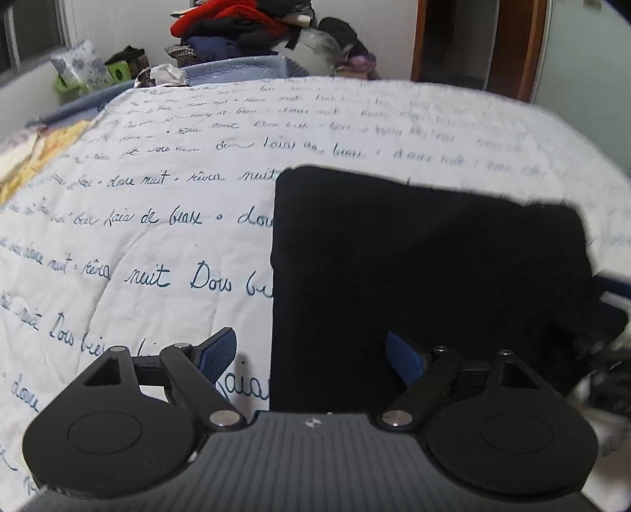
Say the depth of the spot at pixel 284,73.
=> Its depth is about 30.6 in.
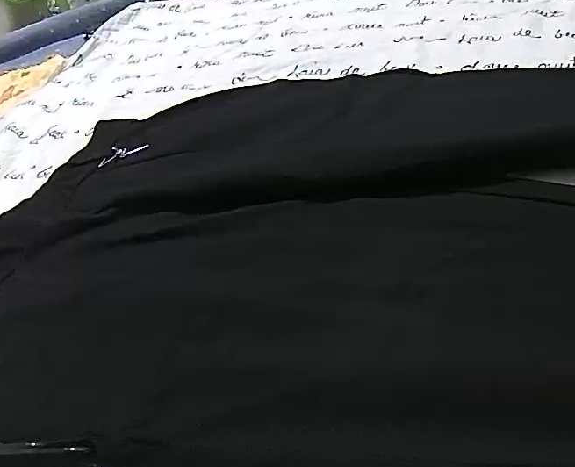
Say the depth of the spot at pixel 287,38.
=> Its depth is about 27.8 in.
